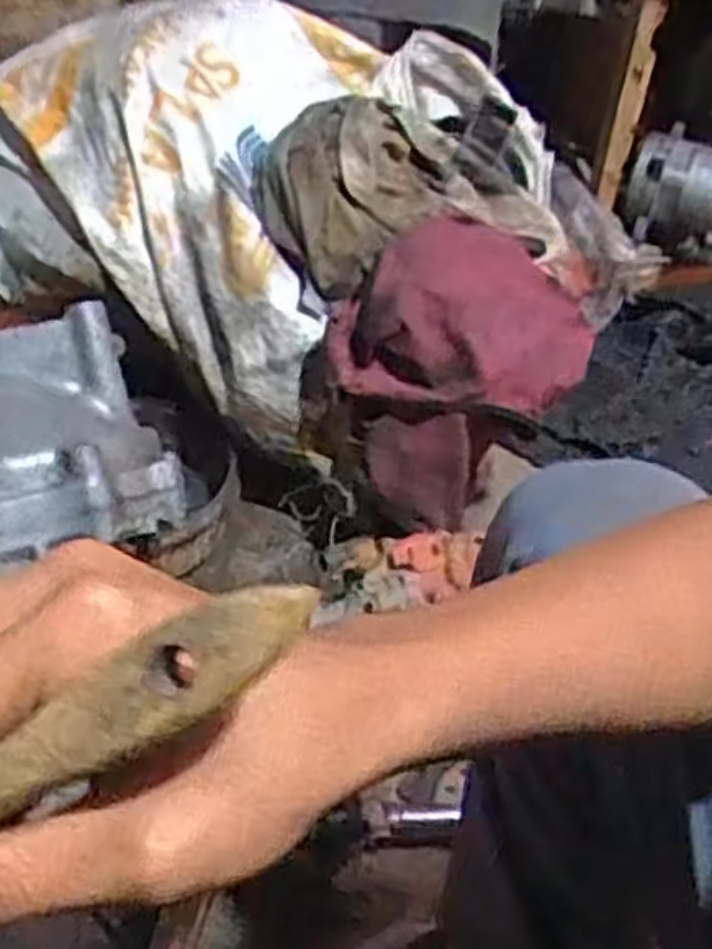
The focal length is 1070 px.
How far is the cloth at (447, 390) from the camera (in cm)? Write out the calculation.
Endpoints: (543, 269), (360, 484)
Physical span ≈ 25.4 cm
Span in pixels = sqrt((543 - 360)^2 + (484 - 269)^2) = 282 px
Depth = focal length * physical span / span in pixels = 1070 * 25.4 / 282 = 96.4 cm
